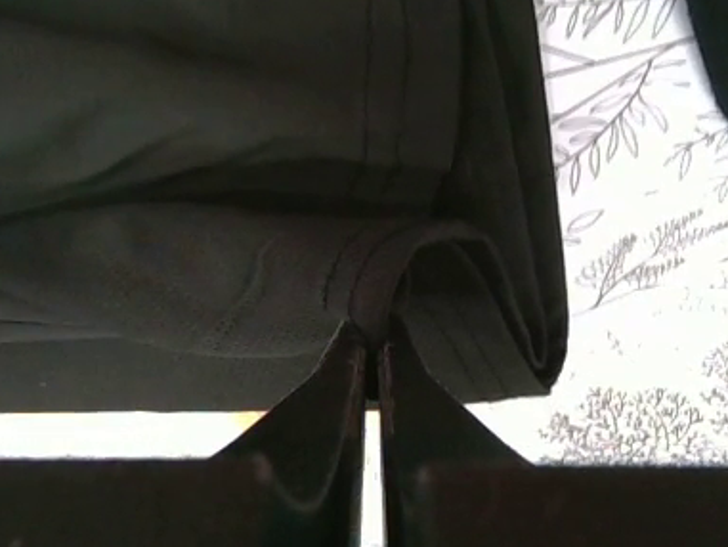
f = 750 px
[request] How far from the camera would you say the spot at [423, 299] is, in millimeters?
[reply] Approximately 178 millimeters.
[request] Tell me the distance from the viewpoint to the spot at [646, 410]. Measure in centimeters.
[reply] Approximately 20.5 centimeters.
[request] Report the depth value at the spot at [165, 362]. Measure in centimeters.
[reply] Approximately 21.5 centimeters.
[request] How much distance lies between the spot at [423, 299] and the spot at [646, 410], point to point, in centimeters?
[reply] Approximately 7.6 centimeters.
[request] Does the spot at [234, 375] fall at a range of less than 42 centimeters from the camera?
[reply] Yes.
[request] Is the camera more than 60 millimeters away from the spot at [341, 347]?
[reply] Yes.
